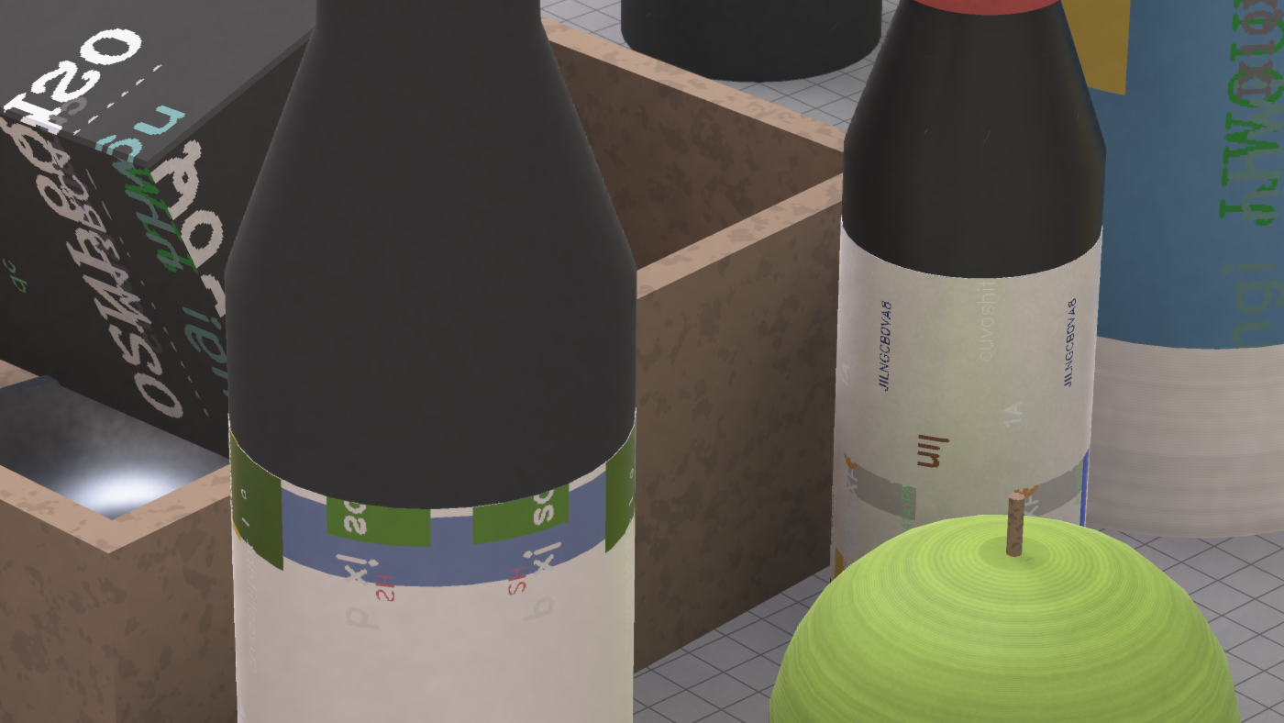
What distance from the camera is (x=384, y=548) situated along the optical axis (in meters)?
0.719

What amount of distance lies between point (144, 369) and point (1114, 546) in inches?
7.56

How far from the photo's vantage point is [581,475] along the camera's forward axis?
72.4 centimetres

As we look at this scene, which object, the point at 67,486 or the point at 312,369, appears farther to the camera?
the point at 67,486

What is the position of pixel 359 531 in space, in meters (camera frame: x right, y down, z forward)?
(-0.040, 0.024, 0.718)

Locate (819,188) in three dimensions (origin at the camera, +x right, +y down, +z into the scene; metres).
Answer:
(0.032, -0.031, 0.905)

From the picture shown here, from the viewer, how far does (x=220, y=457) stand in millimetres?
939

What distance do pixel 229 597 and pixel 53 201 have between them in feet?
0.343

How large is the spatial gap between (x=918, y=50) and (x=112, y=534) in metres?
0.161

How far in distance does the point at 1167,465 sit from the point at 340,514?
0.262 meters

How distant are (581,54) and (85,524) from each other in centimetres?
20.1

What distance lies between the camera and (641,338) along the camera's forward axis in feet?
2.852

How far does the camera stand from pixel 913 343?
85.8 centimetres

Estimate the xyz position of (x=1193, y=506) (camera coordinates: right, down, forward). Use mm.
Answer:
(103, 27, 942)

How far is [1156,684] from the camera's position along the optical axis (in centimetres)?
78.3

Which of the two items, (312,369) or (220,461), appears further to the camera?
(220,461)

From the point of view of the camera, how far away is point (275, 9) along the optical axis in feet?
2.849

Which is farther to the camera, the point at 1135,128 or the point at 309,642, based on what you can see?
the point at 1135,128

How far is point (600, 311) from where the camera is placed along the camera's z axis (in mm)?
717

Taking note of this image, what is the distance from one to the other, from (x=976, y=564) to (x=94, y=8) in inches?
7.94

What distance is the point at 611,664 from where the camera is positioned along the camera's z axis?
0.746 meters
